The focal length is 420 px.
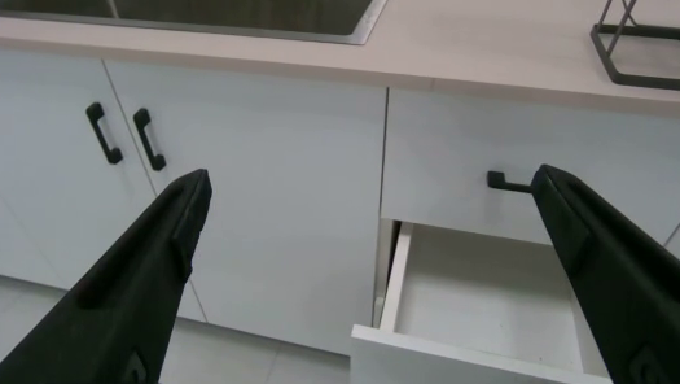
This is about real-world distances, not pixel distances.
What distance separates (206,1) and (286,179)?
1.756 feet

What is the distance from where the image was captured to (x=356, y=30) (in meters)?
0.574

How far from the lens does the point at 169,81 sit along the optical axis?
0.571 metres

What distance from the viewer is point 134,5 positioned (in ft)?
3.184

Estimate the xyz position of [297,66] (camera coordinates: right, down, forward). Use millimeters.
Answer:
(-50, -144, 499)

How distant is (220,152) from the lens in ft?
2.055

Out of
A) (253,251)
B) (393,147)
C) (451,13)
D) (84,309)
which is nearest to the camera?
(84,309)

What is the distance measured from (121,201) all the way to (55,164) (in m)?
0.123

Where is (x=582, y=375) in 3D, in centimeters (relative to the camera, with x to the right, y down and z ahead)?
(26.7, 20.3, 45.8)

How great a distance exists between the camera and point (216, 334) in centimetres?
102.9

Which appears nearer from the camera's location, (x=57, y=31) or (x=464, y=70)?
(x=464, y=70)

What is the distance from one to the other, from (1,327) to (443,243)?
110.1 cm

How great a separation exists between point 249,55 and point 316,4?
1.395 feet

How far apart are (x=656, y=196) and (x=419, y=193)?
28.6cm

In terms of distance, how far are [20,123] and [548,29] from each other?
815 millimetres

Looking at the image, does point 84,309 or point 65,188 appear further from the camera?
point 65,188

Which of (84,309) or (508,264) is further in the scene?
(508,264)

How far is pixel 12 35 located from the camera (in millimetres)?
583

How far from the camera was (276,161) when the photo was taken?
61.3 centimetres

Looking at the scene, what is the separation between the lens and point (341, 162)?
0.588 m

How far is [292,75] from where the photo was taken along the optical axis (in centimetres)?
50.7

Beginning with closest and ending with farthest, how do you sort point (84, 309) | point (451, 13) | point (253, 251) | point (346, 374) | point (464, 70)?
point (84, 309)
point (464, 70)
point (451, 13)
point (253, 251)
point (346, 374)

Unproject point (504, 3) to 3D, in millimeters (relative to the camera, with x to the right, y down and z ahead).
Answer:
(261, -299, 686)
